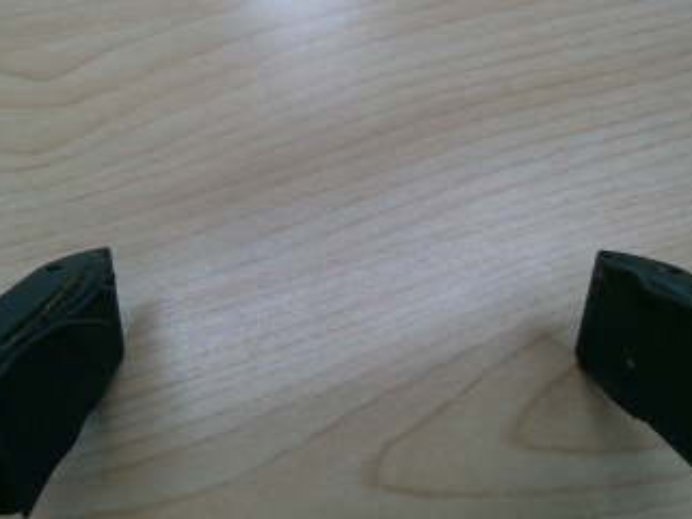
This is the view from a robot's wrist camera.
Between the spot at pixel (59, 342) and the spot at pixel (550, 217), the lens is nearest to the spot at pixel (59, 342).
Between the spot at pixel (647, 232) and the spot at pixel (18, 485), the lens is nearest to the spot at pixel (18, 485).
Relative to the camera, the spot at pixel (431, 260) sits at a depth of 11 centimetres.
From where the picture was taken, the spot at pixel (184, 217) is about 11 centimetres away.
The camera sees the spot at pixel (517, 422) at a depth of 9 centimetres.
The vector from the spot at pixel (517, 422) to the spot at pixel (550, 217) has a length of 5 centimetres.
